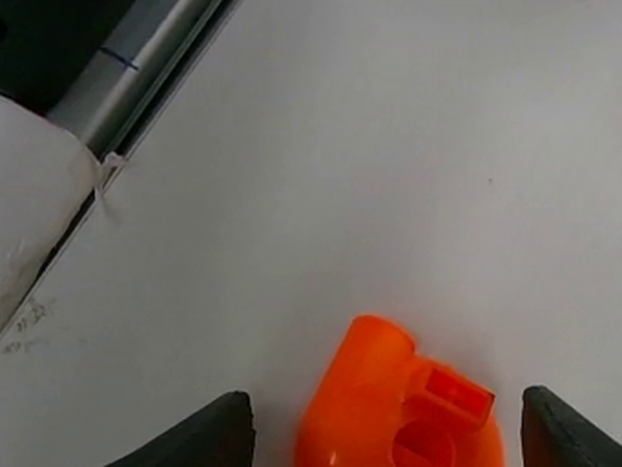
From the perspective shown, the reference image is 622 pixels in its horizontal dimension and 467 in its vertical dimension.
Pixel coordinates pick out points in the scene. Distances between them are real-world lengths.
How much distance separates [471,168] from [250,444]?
8.4cm

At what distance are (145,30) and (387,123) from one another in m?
0.06

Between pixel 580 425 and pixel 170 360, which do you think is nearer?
pixel 580 425

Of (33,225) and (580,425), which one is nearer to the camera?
(580,425)

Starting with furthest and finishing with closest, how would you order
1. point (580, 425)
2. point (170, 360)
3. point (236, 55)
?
1. point (236, 55)
2. point (170, 360)
3. point (580, 425)

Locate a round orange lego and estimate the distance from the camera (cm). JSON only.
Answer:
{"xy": [402, 466], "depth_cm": 13.9}

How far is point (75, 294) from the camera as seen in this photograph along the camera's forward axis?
0.16 meters

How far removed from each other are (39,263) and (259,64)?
0.07 metres

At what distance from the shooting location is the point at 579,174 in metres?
0.18

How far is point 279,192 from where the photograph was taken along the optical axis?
6.66 inches

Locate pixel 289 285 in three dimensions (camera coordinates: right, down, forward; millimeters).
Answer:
(-5, 12, 163)

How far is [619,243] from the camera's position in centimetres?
17.7

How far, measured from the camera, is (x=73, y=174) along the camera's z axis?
0.16 metres

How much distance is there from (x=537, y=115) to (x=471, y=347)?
2.49 inches

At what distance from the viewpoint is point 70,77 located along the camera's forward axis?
166 millimetres

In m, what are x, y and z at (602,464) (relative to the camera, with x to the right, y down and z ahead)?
(0.040, 0.032, 0.093)

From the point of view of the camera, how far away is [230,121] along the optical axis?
0.17 m

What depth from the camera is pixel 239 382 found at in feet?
0.51
